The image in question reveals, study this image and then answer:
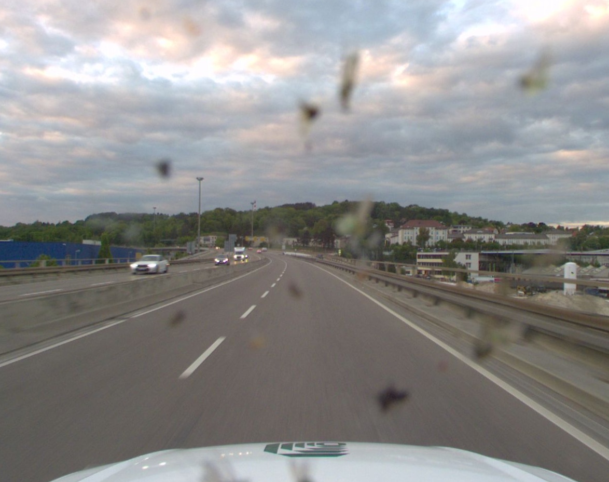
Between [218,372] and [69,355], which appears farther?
[69,355]

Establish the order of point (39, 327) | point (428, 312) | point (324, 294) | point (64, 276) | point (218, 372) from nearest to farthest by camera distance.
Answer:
point (218, 372), point (39, 327), point (428, 312), point (324, 294), point (64, 276)

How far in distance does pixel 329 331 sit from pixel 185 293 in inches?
463

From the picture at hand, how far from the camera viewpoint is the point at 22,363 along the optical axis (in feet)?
23.9

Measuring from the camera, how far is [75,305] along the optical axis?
1215 cm

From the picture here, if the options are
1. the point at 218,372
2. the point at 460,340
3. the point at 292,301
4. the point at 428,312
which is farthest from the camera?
the point at 292,301

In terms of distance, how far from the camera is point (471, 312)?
1026 cm

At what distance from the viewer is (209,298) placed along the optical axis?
18.0 metres

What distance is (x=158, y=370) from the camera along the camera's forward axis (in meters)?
6.60

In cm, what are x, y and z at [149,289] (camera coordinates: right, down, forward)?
(-553, 171, 1785)

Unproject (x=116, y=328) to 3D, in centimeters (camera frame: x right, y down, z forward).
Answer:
(-397, 183, 1057)

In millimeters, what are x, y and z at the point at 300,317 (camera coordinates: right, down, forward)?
(-95, 1828, 12235)

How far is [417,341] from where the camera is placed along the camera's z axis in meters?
8.47

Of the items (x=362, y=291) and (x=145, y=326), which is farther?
(x=362, y=291)

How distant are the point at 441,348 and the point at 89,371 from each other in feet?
16.9

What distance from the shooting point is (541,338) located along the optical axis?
7.23 metres

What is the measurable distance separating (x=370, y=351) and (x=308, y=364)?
1247 mm

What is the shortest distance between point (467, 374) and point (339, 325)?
14.9ft

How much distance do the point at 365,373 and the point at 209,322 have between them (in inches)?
230

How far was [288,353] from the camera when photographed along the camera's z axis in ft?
24.8

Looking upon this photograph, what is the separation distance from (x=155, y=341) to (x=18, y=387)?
3.11 m

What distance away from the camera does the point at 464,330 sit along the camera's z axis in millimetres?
8681
